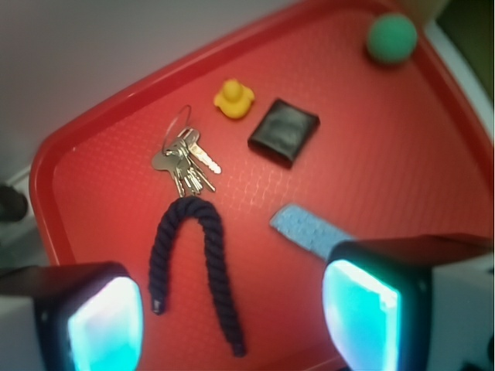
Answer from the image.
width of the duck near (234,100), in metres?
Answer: around 0.030 m
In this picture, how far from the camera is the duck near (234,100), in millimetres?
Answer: around 223 mm
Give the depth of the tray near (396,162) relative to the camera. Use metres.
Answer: around 0.215 m
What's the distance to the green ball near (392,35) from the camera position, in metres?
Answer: around 0.200 m
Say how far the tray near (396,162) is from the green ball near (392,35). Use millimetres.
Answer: around 108 mm
